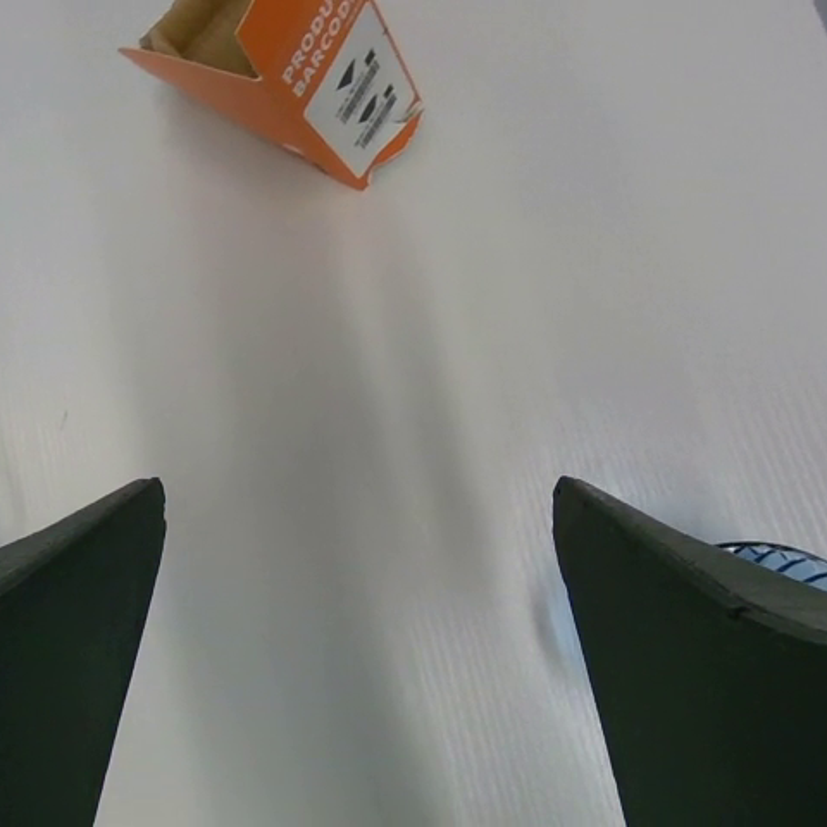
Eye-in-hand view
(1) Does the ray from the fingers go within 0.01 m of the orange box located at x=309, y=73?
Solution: No
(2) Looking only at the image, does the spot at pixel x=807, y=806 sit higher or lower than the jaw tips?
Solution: Lower
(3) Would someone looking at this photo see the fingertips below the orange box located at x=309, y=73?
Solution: Yes
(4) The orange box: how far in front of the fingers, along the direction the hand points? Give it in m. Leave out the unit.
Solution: 0.161
